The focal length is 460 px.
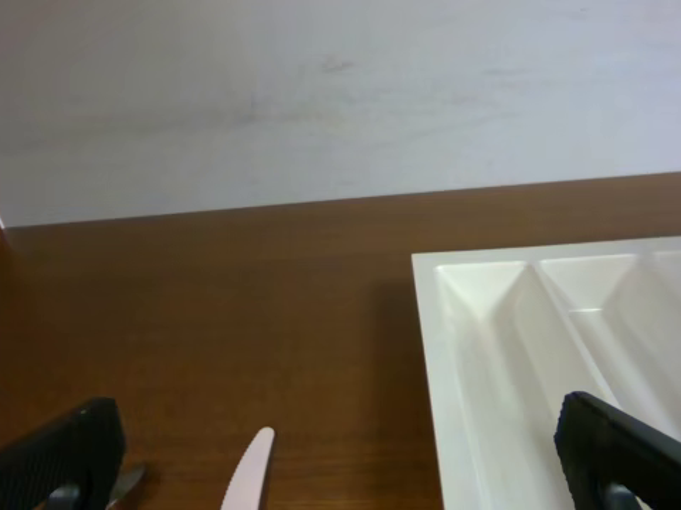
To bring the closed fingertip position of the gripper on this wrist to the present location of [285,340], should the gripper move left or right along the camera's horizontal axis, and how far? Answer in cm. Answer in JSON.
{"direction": "left", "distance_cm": 4.5}

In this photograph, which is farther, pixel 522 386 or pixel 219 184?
pixel 219 184

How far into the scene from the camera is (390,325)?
38.3 centimetres

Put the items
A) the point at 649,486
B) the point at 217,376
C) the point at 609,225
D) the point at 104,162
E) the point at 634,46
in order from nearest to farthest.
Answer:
the point at 649,486 → the point at 217,376 → the point at 609,225 → the point at 634,46 → the point at 104,162

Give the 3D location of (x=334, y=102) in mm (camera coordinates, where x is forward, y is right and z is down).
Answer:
(565, -8, -187)

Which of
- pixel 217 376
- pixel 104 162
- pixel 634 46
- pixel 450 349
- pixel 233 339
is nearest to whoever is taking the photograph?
pixel 450 349

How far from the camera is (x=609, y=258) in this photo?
1.153ft

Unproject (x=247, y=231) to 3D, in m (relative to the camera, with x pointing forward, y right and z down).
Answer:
(0.569, -0.114, -0.029)

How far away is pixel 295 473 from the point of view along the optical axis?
0.272 metres

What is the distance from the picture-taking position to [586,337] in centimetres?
34.3

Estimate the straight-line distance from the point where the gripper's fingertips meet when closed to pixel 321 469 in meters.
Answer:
0.202

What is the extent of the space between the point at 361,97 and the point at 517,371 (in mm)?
376

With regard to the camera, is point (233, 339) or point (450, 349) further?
point (233, 339)

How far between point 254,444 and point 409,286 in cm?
20.1

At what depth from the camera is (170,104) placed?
572 millimetres

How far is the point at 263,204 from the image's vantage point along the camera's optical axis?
63.1cm

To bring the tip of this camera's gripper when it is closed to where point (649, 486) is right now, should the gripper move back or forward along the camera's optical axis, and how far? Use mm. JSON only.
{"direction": "back", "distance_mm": 27}

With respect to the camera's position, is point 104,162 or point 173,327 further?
point 104,162

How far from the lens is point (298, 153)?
59.6 centimetres

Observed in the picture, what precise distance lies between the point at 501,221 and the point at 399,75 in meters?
0.210

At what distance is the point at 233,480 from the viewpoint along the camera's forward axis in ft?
0.876

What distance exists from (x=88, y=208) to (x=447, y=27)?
52.6cm

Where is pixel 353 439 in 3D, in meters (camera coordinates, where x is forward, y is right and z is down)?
(0.290, 0.008, 0.117)

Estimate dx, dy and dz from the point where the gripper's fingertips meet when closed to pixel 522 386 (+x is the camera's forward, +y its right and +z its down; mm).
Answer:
(218, 125, 56)

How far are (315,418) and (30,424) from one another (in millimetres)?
209

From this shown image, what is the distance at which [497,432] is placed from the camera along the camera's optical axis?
0.285 m

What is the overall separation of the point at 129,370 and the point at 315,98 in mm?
371
